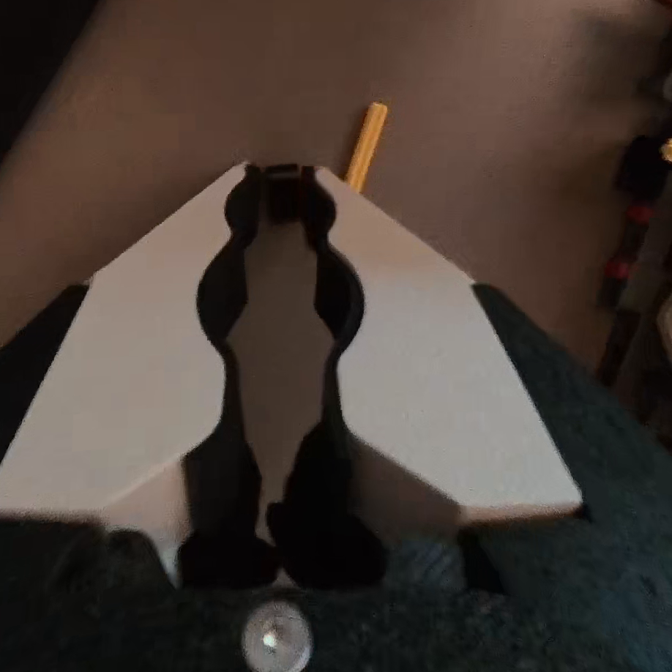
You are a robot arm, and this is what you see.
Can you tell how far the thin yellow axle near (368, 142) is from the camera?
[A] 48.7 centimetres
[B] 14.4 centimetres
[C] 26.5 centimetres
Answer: B
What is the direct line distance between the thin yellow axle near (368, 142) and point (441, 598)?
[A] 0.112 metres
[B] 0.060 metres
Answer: A
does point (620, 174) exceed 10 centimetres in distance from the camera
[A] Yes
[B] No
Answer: A
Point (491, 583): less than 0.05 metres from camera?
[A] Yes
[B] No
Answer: B
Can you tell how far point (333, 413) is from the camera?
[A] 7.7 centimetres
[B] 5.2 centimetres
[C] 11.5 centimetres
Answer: A
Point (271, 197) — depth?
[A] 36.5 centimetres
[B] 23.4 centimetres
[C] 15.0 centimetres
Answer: C
